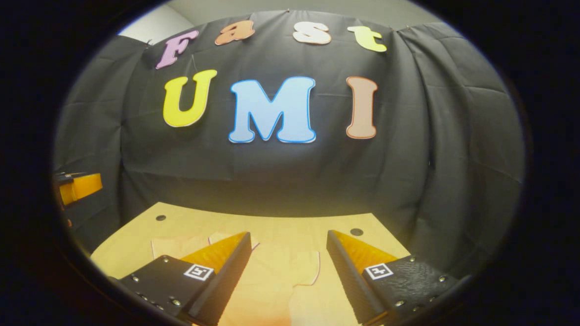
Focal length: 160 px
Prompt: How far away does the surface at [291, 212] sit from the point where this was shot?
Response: About 69.3 cm.

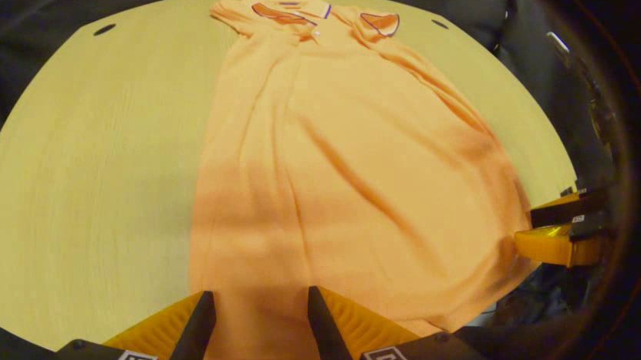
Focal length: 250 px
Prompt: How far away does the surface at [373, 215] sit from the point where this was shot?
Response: About 17.9 cm.

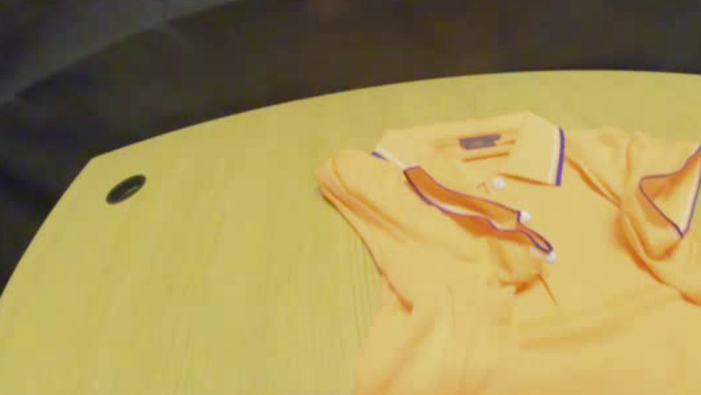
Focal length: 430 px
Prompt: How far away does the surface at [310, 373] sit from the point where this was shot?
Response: About 21.9 cm.

